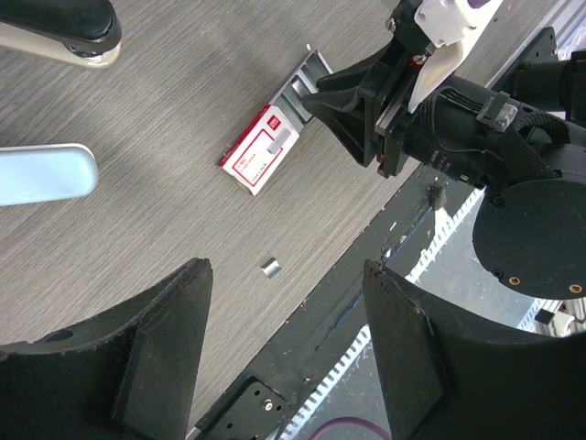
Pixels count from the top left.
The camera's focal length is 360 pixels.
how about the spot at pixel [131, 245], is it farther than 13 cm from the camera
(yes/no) Yes.
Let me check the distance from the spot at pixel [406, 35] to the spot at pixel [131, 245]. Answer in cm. 23.3 cm.
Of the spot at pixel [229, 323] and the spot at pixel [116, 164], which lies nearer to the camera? The spot at pixel [116, 164].
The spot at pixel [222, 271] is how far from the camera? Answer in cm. 32.2 cm.
